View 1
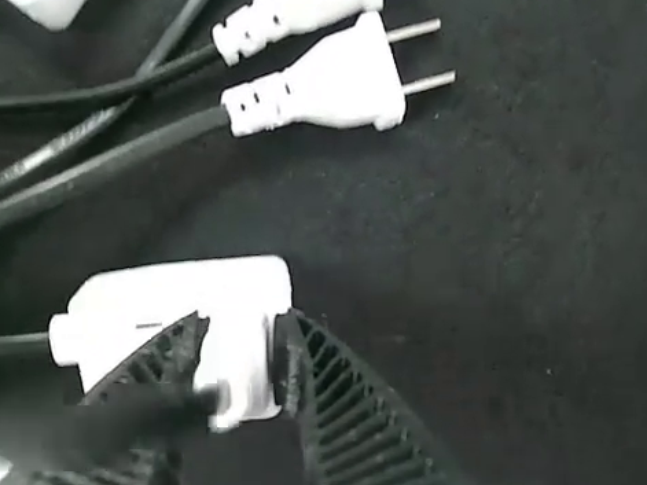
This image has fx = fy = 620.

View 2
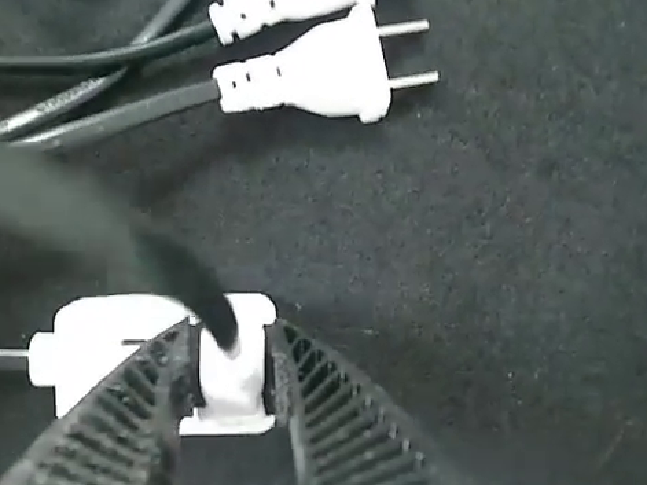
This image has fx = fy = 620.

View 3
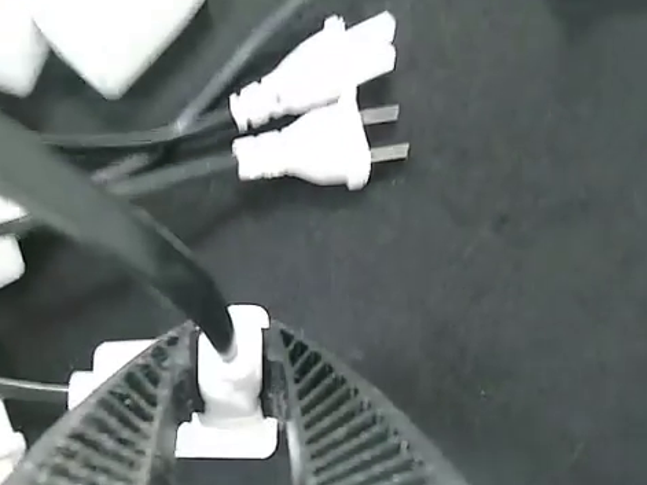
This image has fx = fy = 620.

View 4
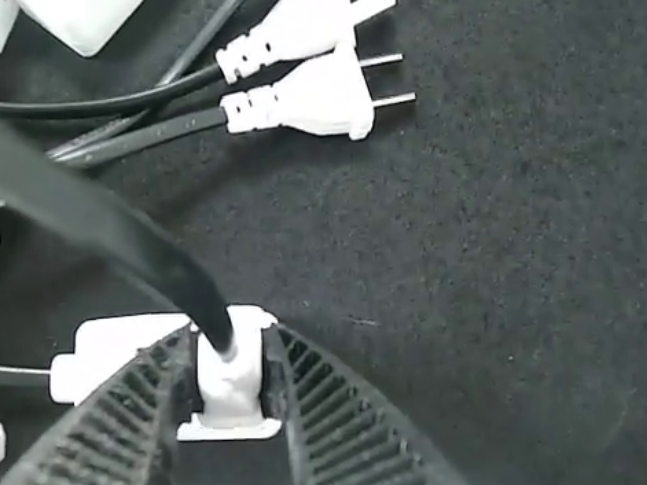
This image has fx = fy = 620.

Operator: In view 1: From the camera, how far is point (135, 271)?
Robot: 5 inches.
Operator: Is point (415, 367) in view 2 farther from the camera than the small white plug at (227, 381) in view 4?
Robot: Yes.
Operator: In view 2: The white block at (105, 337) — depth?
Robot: 5 inches.
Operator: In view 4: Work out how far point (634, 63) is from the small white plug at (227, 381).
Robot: 6 inches.
